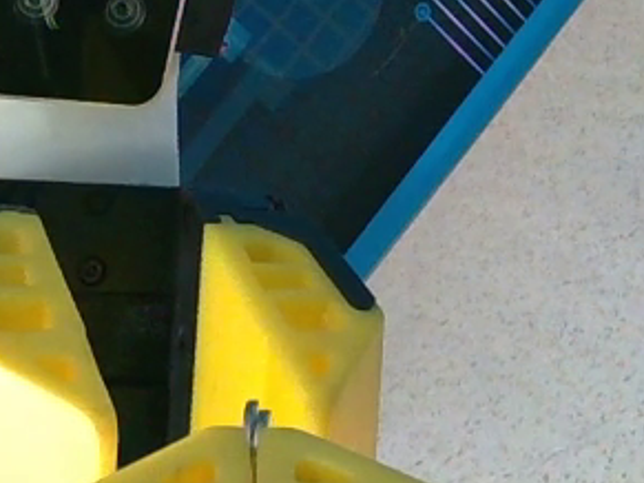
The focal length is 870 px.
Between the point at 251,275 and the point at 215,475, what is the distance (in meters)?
0.08

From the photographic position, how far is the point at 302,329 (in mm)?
146

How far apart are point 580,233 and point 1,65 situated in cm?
54.0

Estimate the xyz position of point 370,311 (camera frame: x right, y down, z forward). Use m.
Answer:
(0.008, 0.012, 0.157)

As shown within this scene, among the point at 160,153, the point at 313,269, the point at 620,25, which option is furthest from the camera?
the point at 620,25

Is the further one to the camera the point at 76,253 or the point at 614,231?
the point at 614,231

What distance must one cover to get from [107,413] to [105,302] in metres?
0.08

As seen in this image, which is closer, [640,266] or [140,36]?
[140,36]

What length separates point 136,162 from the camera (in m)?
0.19

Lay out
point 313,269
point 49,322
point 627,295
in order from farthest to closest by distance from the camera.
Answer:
1. point 627,295
2. point 313,269
3. point 49,322

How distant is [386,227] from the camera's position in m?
0.88

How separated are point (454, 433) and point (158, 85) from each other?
0.48m

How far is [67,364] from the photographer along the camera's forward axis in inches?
4.70

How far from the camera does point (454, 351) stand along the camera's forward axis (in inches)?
26.35

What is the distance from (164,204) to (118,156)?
1.6 cm

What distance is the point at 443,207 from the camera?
0.80 meters

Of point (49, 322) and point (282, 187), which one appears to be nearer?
point (49, 322)

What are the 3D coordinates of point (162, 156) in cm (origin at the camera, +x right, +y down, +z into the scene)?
(-3.7, -2.0, 19.6)

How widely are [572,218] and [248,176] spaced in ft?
1.05

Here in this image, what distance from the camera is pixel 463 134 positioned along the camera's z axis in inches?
34.55

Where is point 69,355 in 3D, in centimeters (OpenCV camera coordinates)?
(-3.6, 1.6, 12.2)

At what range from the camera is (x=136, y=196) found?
185mm

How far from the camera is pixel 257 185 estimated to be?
2.818ft
